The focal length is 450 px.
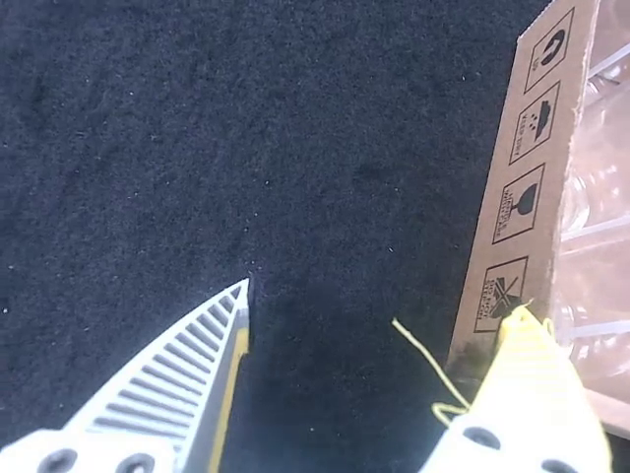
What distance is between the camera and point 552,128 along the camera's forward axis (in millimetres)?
147

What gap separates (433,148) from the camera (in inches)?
7.11

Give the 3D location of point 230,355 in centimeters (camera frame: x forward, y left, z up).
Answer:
(11.1, 1.8, -3.1)

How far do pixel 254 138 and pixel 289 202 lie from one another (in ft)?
0.094

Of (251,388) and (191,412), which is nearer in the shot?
(191,412)

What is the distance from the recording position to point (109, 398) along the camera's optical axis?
0.088m

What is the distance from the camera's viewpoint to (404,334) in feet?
0.528

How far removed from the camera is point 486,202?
0.570 feet

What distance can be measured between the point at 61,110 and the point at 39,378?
0.305 ft

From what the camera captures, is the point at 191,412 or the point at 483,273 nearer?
the point at 191,412

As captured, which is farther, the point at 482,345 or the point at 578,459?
the point at 482,345

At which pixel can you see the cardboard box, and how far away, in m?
[512, 188], 0.159 m

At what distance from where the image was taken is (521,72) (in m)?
0.186

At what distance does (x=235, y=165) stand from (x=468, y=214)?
92 mm

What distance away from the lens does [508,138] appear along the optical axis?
17.6cm

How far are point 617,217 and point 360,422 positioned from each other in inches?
5.26

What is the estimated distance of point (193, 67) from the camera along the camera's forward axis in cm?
17.5

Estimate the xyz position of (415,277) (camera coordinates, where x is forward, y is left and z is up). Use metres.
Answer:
(0.167, -0.042, -0.017)
